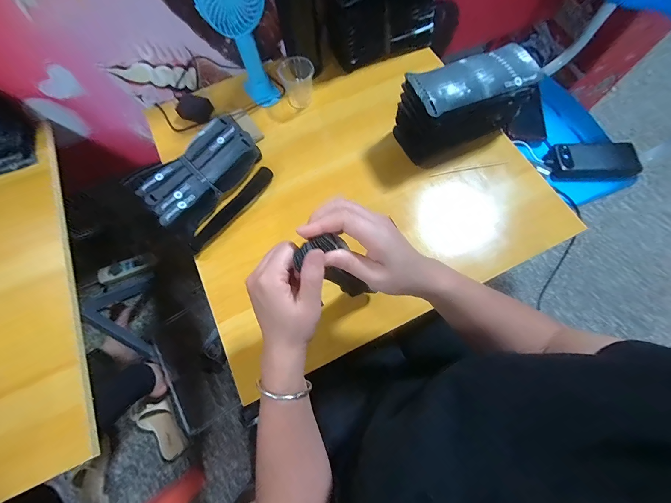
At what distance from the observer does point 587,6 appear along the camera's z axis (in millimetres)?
934

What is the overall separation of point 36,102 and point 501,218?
973mm

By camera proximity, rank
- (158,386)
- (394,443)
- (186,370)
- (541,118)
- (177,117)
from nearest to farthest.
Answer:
(394,443) → (177,117) → (541,118) → (158,386) → (186,370)

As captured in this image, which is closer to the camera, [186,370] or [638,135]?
[186,370]

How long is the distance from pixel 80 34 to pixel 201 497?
1.146 m

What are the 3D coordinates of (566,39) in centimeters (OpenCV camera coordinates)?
(81.6, -74.8, 99.5)

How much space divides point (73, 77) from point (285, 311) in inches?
26.59

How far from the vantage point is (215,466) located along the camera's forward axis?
830 millimetres

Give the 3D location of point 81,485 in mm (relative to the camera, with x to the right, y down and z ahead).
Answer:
(-718, 663, 798)

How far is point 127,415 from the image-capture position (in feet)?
2.705

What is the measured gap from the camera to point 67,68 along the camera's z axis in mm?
533

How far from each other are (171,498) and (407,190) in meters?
0.942

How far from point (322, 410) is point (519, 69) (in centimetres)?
62.1

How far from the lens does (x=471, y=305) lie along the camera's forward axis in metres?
0.290

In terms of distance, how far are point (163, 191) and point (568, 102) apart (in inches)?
36.62

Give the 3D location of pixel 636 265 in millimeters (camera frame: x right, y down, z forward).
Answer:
(1273, 59, 1192)

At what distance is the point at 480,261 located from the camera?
0.692 metres

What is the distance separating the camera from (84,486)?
807 millimetres

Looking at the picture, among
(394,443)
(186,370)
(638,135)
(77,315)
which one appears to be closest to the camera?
(394,443)

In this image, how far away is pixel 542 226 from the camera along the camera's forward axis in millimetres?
543

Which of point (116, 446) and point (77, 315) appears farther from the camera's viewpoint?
point (116, 446)

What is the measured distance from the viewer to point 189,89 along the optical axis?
637 millimetres

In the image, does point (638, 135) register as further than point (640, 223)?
Yes
